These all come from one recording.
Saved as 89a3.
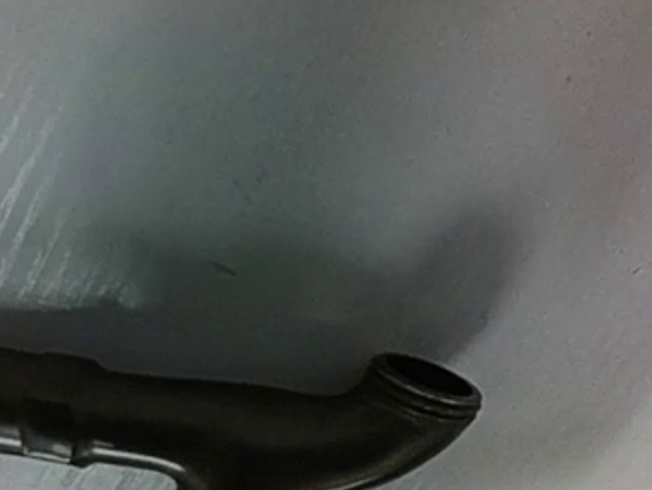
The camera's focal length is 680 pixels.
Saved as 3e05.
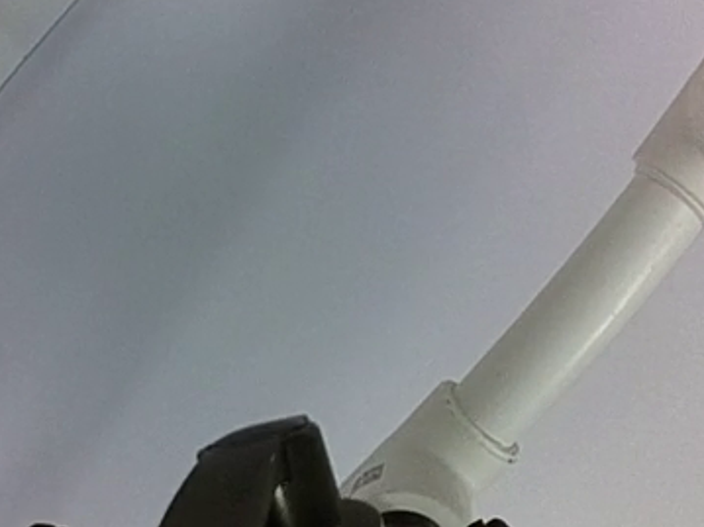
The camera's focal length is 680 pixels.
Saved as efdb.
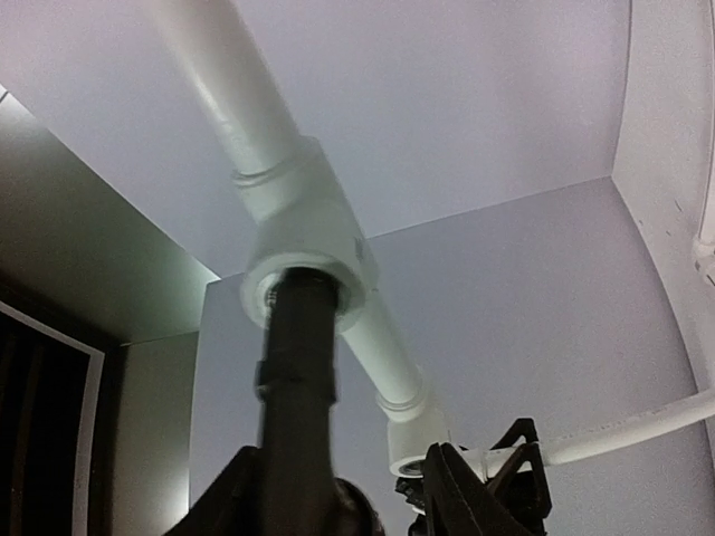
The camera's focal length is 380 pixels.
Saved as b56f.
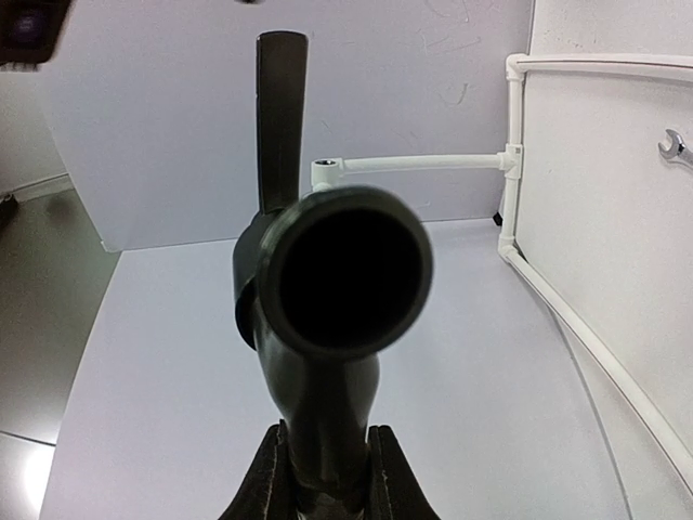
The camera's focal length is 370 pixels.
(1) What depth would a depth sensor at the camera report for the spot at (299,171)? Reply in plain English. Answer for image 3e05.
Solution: The spot at (299,171) appears at a camera distance of 57.5 cm.
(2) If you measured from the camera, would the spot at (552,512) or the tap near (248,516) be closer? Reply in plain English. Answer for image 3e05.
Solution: Of the spot at (552,512) and the tap near (248,516), the lower depth value goes to the tap near (248,516).
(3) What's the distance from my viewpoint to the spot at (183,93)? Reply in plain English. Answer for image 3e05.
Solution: Looking through the camera, the spot at (183,93) is about 56.6 cm away.
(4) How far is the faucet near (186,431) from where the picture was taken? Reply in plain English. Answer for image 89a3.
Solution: Relative to the camera, the faucet near (186,431) sits at a depth of 10.3 cm.
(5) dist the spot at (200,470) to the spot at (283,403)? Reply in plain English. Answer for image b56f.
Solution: The 3D distance between the spot at (200,470) and the spot at (283,403) comes to 53.4 cm.
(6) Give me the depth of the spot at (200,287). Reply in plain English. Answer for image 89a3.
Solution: The camera's distance to the spot at (200,287) comes out to 11.4 cm.
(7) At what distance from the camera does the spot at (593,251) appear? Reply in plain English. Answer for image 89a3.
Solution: Along the camera's viewing axis, the spot at (593,251) is 11.7 cm out.
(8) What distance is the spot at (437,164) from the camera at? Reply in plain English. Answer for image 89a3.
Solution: Along the camera's viewing axis, the spot at (437,164) is 11.0 cm out.
